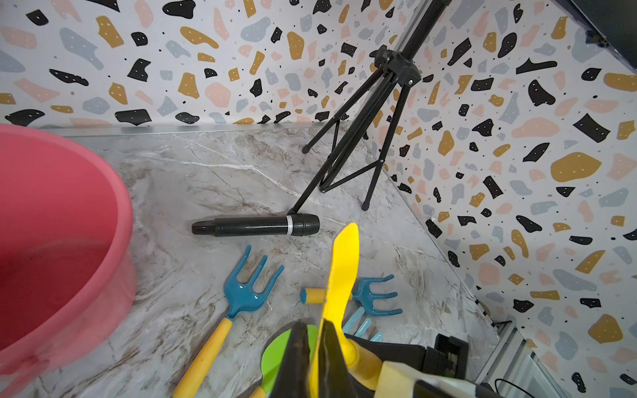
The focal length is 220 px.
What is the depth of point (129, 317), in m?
0.304
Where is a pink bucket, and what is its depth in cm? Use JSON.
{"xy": [67, 268], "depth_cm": 29.7}
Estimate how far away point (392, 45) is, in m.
0.644
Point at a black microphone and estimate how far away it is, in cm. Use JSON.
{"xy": [302, 224], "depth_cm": 44.2}
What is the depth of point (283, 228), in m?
0.431
